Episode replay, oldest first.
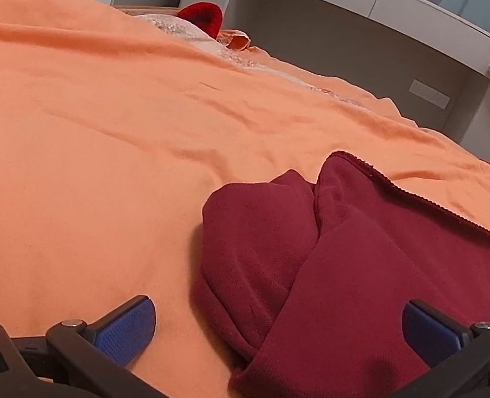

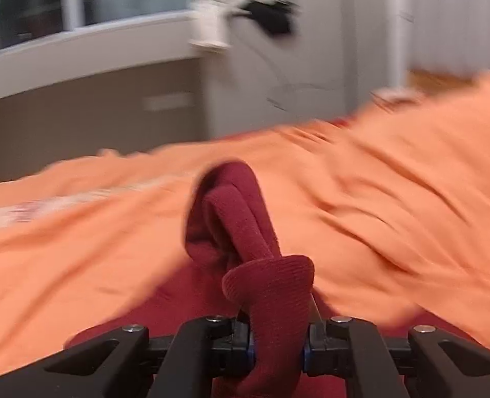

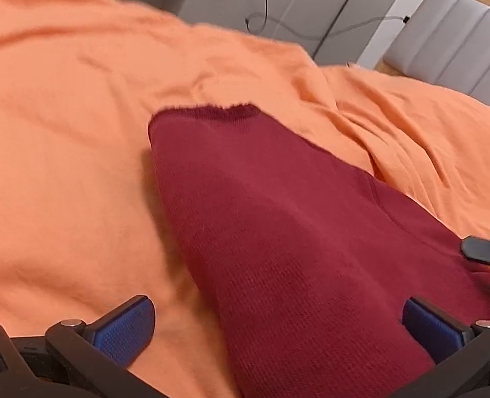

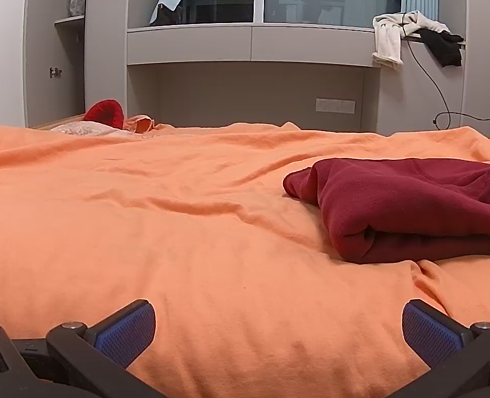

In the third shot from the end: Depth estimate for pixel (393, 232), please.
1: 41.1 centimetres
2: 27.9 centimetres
1
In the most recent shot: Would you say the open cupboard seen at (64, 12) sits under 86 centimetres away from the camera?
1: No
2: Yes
1
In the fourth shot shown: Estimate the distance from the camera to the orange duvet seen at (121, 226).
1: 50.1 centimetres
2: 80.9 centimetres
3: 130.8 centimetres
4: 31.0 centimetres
4
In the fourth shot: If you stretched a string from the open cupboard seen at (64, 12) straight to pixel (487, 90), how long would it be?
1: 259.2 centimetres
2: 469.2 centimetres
1
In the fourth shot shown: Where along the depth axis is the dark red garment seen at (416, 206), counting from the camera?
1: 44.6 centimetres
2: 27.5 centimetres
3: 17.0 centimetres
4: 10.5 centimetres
2
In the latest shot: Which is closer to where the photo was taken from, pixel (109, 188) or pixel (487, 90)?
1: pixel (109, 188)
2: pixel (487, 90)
1
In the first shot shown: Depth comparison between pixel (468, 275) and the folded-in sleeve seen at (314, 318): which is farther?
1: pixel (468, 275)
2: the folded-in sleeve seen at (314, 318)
1
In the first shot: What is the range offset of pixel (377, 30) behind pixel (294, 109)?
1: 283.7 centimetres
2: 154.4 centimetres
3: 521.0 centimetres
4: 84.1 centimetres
2
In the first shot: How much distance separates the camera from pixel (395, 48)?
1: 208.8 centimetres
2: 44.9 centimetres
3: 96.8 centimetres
1
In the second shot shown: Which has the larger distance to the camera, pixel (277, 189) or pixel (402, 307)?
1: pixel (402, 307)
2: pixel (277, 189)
2
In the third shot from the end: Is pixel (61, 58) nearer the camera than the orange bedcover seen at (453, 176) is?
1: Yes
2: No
2
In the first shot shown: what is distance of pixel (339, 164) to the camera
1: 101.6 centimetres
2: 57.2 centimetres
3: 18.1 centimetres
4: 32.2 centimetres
4
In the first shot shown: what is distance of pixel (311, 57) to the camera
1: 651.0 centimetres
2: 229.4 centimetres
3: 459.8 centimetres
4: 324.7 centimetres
2
